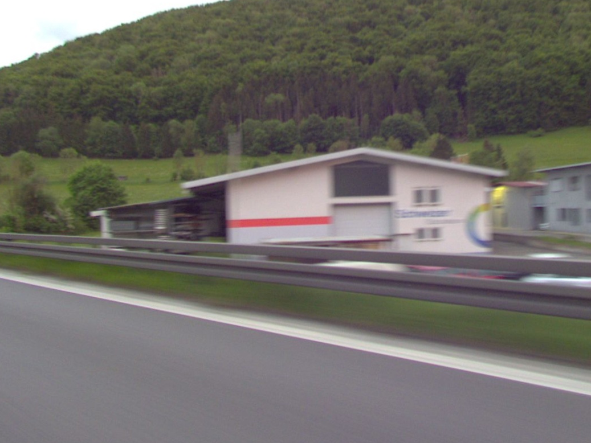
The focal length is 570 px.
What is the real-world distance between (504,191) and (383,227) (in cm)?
3804

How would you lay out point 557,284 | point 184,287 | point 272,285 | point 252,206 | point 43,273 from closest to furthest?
point 557,284 < point 272,285 < point 184,287 < point 43,273 < point 252,206

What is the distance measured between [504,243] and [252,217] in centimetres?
3236

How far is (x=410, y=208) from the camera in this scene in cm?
4434

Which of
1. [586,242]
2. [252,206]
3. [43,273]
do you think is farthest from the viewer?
[586,242]

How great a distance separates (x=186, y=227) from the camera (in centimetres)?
4824

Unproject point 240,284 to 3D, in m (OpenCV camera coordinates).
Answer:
(-0.89, 1.01, 9.64)

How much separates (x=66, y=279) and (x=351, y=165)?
32438 millimetres

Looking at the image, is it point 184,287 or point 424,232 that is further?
point 424,232

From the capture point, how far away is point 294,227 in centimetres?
4417

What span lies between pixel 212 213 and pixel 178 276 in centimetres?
4853

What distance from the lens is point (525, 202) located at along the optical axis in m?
69.0

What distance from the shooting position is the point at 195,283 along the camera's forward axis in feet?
34.5

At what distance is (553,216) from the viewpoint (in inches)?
2418

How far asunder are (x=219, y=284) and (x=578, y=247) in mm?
44226

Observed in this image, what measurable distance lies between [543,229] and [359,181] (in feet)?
109

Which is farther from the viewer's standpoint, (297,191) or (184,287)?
(297,191)

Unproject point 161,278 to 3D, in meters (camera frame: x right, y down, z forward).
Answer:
(-2.52, 1.05, 11.30)

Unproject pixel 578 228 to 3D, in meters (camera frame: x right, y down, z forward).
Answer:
(29.51, 0.71, 56.13)

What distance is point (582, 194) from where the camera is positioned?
55.0 metres

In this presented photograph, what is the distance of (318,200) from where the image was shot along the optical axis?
44183 millimetres

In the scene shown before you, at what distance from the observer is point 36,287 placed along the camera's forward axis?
42.3ft

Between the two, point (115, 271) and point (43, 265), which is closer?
point (115, 271)
